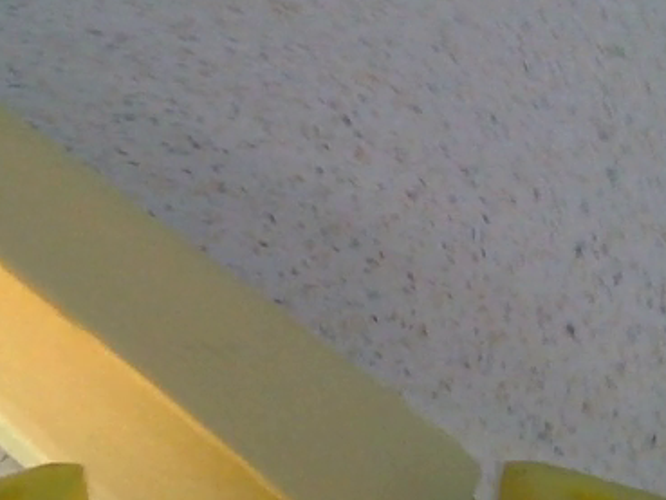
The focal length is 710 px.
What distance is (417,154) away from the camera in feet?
0.894

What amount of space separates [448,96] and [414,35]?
33 millimetres

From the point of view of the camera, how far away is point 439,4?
0.306 m

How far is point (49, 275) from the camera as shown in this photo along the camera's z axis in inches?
4.56

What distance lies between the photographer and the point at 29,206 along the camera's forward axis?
0.127 metres

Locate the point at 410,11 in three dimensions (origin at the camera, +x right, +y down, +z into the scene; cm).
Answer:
(3.3, -10.2, 30.3)

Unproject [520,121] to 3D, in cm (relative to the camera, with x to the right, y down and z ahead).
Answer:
(7.3, -5.1, 28.3)

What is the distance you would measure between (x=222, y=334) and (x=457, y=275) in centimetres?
14.3

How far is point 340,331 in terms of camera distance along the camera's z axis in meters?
0.240

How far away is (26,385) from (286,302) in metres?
0.126

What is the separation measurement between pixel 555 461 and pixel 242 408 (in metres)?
0.149

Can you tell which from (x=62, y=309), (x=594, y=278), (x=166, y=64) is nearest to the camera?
(x=62, y=309)

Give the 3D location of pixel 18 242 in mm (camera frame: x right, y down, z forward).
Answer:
(-54, -1, 118)

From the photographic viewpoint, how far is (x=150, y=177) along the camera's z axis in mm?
258

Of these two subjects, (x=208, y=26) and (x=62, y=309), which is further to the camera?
(x=208, y=26)

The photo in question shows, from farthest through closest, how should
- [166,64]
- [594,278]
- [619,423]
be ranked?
[166,64] → [594,278] → [619,423]

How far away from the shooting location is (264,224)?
25.4 cm

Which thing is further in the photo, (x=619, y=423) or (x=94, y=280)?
(x=619, y=423)

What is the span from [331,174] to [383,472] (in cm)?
16.3

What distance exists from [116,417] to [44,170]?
0.174 ft

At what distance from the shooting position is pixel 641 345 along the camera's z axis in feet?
0.813

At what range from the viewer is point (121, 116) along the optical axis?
10.54 inches

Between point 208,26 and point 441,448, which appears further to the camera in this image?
point 208,26
